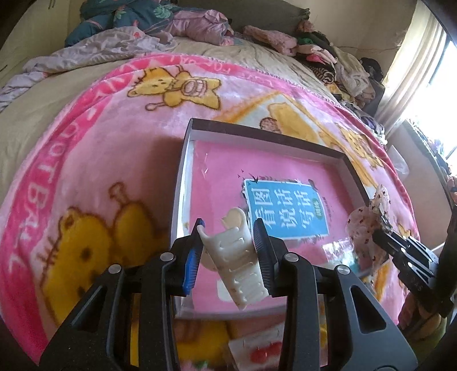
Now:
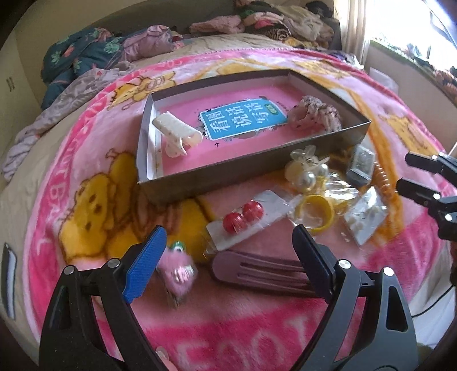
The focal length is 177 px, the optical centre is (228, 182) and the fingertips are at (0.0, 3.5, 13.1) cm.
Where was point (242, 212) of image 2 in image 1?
[269, 348]
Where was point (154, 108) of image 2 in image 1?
[190, 138]
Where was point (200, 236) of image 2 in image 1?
[219, 349]
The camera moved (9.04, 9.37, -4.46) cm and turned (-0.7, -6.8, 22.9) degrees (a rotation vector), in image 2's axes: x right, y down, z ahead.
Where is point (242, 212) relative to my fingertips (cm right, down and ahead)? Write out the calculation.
Same point in image 1: (269, 348)
Lens distortion: too large to triangulate
Depth ≈ 13.6 cm
Right of the camera = (x - centre x) * depth / focal length = (242 - 228) * 13.6 / 177 = 1.1 cm
Down from the camera = (y - centre y) * depth / focal length = (212 - 182) * 13.6 / 177 = 2.3 cm
From the fingertips = (right, down, depth) - fingertips = (1.1, 2.3, 13.6) - (0.0, 3.5, 13.1) = (1.1, -1.2, 0.5) cm
If I closed now, would that point be between the fingertips? maybe
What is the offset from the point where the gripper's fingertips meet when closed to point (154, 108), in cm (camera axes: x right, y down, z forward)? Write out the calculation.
Same point in image 1: (190, 138)
Lens distortion: too large to triangulate
Depth ≈ 28.2 cm
Right of the camera ≈ -13.5 cm
Down from the camera ≈ -13.6 cm
From the fingertips = (right, down, depth) - fingertips = (-13.5, -13.6, 28.2) - (0.0, 3.5, 13.1) = (-13.5, -17.1, 15.1) cm
If I closed now, would that point be between the fingertips? no
